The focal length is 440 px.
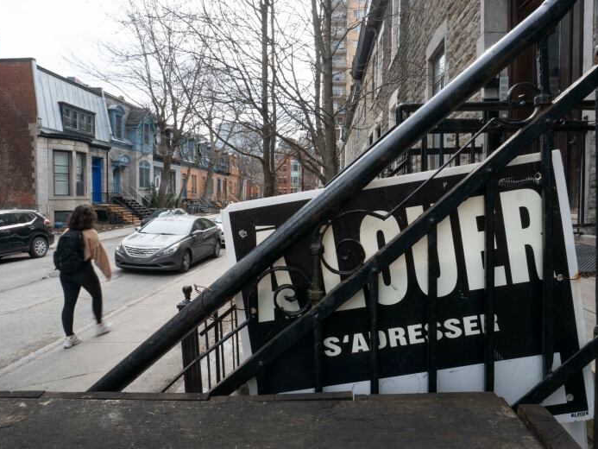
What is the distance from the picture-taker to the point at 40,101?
25848mm

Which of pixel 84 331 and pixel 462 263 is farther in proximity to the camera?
pixel 84 331

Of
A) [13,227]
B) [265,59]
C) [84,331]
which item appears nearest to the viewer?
[84,331]

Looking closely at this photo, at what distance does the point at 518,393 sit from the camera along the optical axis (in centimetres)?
150

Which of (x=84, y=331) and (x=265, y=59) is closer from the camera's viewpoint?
(x=84, y=331)

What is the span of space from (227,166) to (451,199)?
5683cm

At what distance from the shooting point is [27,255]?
52.7ft

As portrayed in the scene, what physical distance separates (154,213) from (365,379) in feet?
92.4

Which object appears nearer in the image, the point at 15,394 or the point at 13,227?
the point at 15,394

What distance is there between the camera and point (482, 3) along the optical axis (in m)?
5.66

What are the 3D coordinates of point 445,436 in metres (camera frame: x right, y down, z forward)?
(0.40, 0.58, 1.20)

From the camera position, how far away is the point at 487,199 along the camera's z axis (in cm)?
144

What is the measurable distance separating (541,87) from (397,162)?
707 centimetres

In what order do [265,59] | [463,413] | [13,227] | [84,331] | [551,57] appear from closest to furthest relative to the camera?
[463,413] < [551,57] < [84,331] < [265,59] < [13,227]

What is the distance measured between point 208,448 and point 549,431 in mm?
933

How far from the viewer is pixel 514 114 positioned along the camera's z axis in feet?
17.5

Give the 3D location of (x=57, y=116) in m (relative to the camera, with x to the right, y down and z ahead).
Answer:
(-15.05, -6.75, 27.23)

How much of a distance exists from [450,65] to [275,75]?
10.0 ft

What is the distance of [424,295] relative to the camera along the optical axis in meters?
1.51

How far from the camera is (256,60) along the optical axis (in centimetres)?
821

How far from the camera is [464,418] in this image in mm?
1289

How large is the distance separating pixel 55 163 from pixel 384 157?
29.5m

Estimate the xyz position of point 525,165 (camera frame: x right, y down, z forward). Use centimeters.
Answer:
(77, -20, 149)
